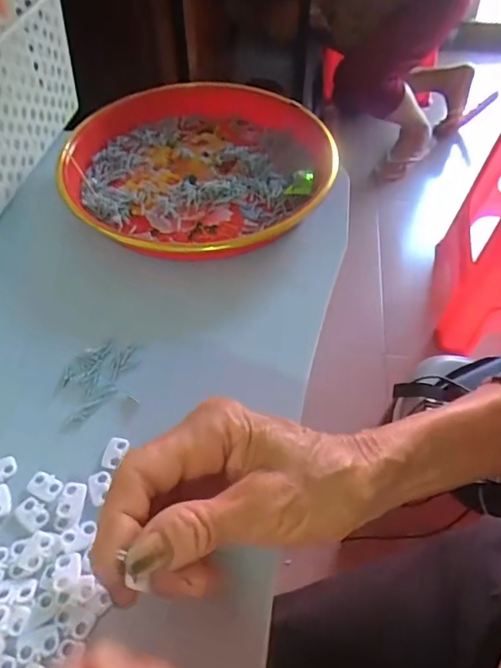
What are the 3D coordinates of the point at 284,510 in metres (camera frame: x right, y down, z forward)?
(0.013, 0.069, 0.200)

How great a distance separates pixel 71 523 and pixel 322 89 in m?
2.595

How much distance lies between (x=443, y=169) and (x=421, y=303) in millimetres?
556

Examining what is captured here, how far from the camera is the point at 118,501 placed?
200 millimetres

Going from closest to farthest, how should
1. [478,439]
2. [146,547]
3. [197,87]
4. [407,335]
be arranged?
[146,547] → [478,439] → [197,87] → [407,335]

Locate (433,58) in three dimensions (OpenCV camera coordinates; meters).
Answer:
(0.725, -1.092, 2.031)

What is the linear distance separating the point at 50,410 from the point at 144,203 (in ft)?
0.630

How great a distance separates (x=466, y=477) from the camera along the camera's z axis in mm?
272

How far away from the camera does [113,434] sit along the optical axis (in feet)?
0.965

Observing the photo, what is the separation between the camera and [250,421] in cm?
22.4

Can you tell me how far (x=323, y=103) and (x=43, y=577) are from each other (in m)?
2.736

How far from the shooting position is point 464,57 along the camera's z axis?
2.131 m

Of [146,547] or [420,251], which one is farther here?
[420,251]

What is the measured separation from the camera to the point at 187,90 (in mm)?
465

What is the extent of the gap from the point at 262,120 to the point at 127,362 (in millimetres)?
282

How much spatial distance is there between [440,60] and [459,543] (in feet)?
7.244

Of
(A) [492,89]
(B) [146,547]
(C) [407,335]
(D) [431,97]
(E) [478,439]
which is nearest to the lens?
(B) [146,547]

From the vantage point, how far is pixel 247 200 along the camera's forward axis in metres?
0.418

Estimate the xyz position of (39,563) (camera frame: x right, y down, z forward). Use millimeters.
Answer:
(-102, 111, 249)

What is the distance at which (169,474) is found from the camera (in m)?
0.209

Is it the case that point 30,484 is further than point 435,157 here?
No

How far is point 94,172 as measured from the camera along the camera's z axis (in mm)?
439

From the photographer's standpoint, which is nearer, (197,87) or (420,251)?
(197,87)
